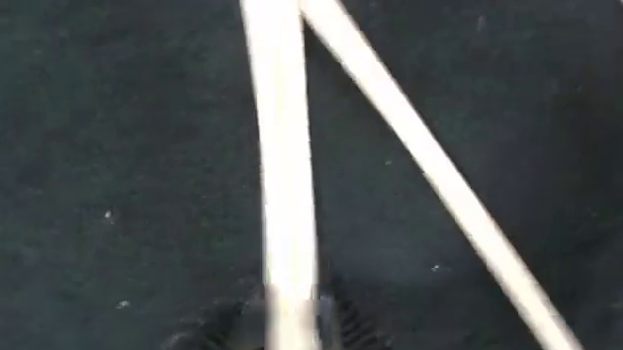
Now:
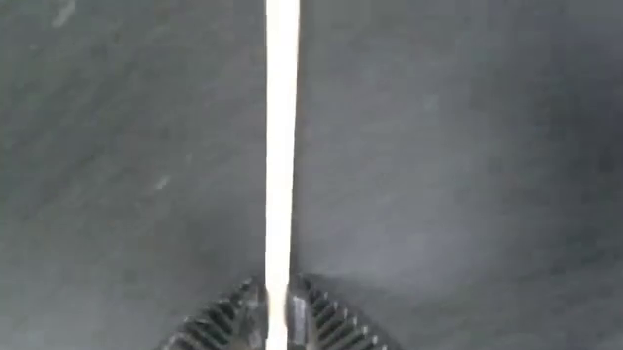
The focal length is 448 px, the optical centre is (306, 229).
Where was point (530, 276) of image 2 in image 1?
out of view
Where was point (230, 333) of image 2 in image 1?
on the gripper
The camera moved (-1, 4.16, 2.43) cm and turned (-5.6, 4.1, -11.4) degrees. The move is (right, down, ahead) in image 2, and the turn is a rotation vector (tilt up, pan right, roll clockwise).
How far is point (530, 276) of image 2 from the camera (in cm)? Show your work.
In image 1: out of view, so can't triangulate
Depth by eye ≈ 11.8 cm
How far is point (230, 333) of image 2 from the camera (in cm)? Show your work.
In image 1: it moves with the camera, so can't triangulate
Depth by eye ≈ 10.0 cm
